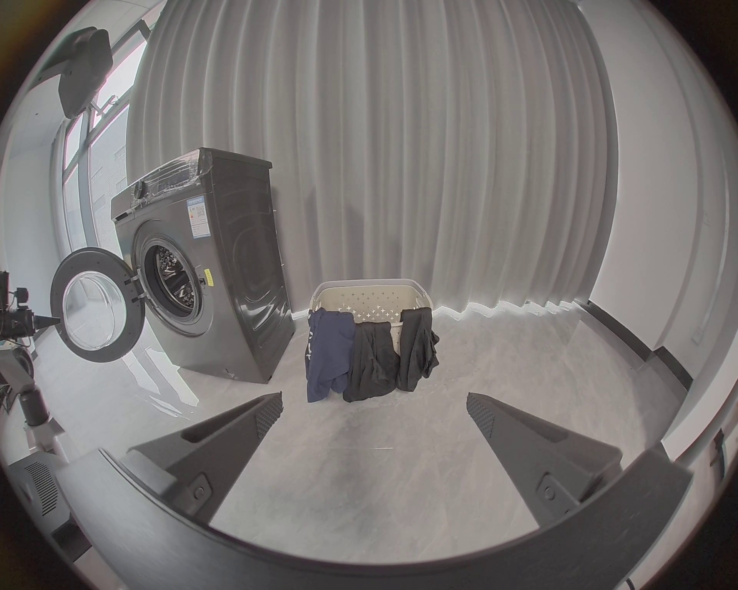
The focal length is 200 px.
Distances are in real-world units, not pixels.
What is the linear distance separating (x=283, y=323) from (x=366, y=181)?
0.766 meters

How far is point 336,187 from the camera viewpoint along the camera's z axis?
921 mm

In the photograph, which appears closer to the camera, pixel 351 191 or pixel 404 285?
pixel 404 285

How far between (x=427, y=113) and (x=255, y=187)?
82.4 cm

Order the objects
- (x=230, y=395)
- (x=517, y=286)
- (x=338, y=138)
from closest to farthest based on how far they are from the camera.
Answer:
1. (x=230, y=395)
2. (x=338, y=138)
3. (x=517, y=286)

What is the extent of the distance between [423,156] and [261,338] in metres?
1.063

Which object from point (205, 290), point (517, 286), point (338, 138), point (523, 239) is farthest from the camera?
point (517, 286)

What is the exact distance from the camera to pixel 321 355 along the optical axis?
533mm

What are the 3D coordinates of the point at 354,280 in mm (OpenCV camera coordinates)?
(-57, -53, 779)

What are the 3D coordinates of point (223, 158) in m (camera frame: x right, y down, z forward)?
(-0.416, -0.389, 0.421)

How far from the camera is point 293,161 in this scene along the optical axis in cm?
85.3

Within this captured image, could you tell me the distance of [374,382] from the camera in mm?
599

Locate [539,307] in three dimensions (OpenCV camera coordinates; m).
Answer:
(1.239, 0.097, 1.184)

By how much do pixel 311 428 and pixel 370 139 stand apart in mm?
1173

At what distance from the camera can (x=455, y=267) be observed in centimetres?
108.3

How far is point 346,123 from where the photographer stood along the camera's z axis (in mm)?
777

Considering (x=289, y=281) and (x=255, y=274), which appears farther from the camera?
(x=289, y=281)

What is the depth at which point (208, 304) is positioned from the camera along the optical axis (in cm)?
54.4

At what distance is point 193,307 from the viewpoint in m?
0.555

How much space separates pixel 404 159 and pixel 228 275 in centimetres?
85.0

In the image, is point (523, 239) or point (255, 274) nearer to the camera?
point (255, 274)

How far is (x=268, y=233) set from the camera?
75.3cm

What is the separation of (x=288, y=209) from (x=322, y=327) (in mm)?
718
